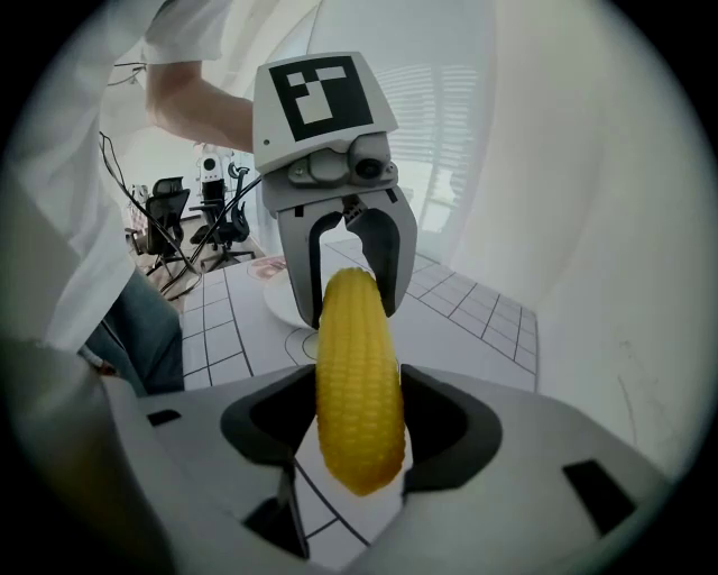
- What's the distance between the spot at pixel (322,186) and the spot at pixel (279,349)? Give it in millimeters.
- Just about 193 mm.
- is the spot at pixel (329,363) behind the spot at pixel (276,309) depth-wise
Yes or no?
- no
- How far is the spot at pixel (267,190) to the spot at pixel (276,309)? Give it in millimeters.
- Close to 188 mm.
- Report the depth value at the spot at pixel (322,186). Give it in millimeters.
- The camera is 107 mm from the spot at pixel (322,186).
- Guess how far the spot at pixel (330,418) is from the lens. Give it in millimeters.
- Approximately 64 mm.
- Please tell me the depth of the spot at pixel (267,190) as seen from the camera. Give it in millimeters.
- Maybe 100 mm.
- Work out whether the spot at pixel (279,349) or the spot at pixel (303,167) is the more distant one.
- the spot at pixel (279,349)
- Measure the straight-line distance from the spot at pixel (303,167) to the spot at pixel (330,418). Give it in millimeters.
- Looks like 143 mm.
